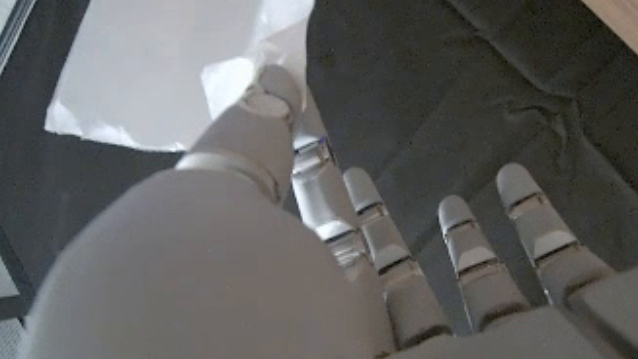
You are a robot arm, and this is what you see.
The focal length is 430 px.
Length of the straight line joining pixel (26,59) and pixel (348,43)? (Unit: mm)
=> Approximately 637 mm
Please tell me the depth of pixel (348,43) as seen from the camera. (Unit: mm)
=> Approximately 545 mm
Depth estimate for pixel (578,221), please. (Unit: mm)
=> Approximately 427 mm
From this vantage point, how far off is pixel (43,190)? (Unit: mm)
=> Approximately 816 mm
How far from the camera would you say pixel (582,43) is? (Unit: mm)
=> Approximately 446 mm
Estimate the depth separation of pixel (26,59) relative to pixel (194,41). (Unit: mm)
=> Approximately 709 mm
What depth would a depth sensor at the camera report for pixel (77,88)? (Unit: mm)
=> Approximately 169 mm
